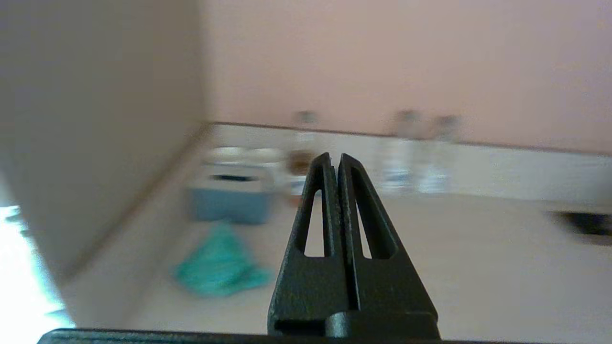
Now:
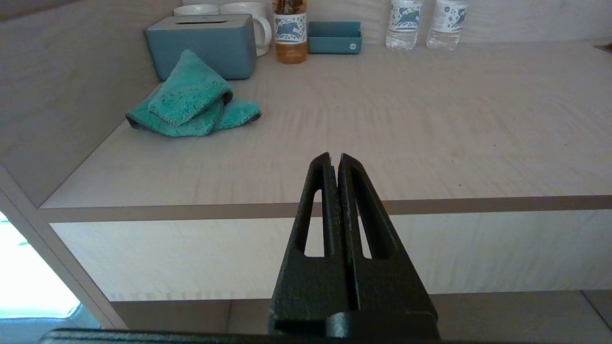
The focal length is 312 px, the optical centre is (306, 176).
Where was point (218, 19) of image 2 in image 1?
[244, 173]
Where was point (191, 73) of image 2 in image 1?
[224, 248]
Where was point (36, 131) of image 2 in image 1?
[114, 306]
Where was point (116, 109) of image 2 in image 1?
[162, 261]
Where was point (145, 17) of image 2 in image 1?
[191, 177]
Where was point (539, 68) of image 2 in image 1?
[497, 234]
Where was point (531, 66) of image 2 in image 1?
[492, 231]
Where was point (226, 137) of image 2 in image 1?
[243, 299]
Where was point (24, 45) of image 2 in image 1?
[119, 250]
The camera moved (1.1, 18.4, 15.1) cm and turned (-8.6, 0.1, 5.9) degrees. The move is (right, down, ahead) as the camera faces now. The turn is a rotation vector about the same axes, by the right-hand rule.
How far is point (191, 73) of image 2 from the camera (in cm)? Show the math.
Same point in image 1: (224, 248)
Lens distortion: small
Corrected for the turn = (224, 248) rotated by (8.6, -0.1, -5.9) degrees = (231, 208)
Disparity in y = 208 - 73 = 135 px
Pixels from centre = 208 - 176 = 32 px
Depth = (focal length · move down - pixels from centre · move ahead) / disparity = (312 · 18.4 - 32 · 15.1) / 135 = (5740.8 - 483.2) / 135 = 5257.6 / 135 = 38.9 cm
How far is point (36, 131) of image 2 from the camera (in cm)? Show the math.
Same point in image 1: (114, 306)
Lens distortion: small
Corrected for the turn = (114, 306) rotated by (8.6, -0.1, -5.9) degrees = (135, 272)
Disparity in y = 272 - 131 = 141 px
Pixels from centre = 272 - 176 = 96 px
Depth = (focal length · move down - pixels from centre · move ahead) / disparity = (312 · 18.4 - 96 · 15.1) / 141 = (5740.8 - 1449.6) / 141 = 4291.2 / 141 = 30.4 cm
